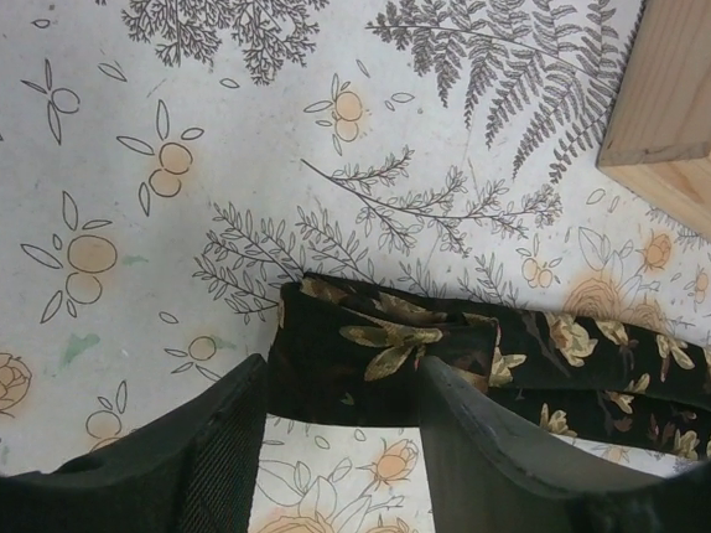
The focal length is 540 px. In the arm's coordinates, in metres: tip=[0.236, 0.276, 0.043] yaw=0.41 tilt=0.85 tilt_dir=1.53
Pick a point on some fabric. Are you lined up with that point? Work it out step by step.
Fabric: pixel (605, 378)
Going straight down, the gripper lands at: (334, 364)
Gap right in the image ≈ 0.142 m
Gap up in the image ≈ -0.027 m
Image right, in the arm's axes = (cos(yaw), sin(yaw)) = (cos(0.41), sin(0.41)) = (0.917, 0.399)
Image up, in the arm's axes = (-sin(yaw), cos(yaw)) = (-0.399, 0.917)
Move = gap right × image right + gap up × image up = 0.142 × (0.917, 0.399) + (-0.027) × (-0.399, 0.917) = (0.141, 0.032) m
Target = tip + move = (0.236, 0.276) + (0.141, 0.032) = (0.377, 0.308) m
Distance to move = √(0.141² + 0.032²) = 0.145 m
Lined up (within 0.02 m)? 0.145 ≥ 0.02, so no
